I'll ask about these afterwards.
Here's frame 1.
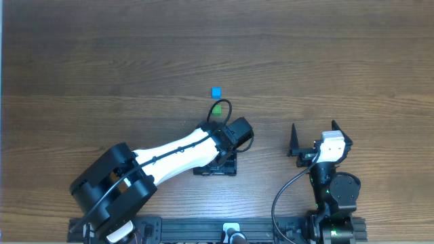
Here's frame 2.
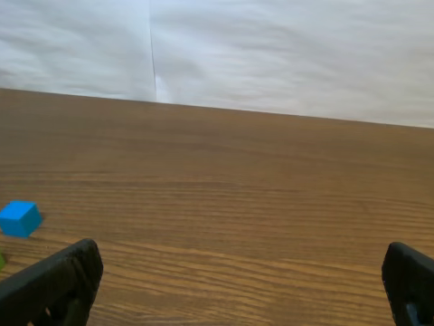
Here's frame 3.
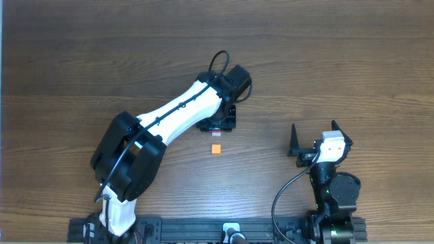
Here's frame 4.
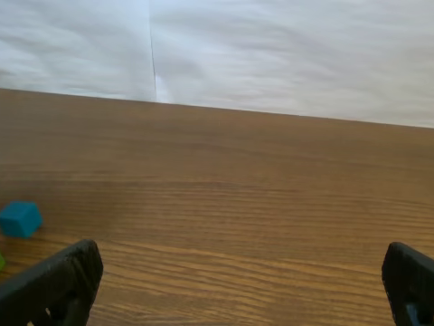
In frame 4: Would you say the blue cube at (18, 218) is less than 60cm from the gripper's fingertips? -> yes
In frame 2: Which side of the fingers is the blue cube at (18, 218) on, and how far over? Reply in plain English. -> Laterally, the blue cube at (18, 218) lies away from the gripper tips by 22.9cm to the left.
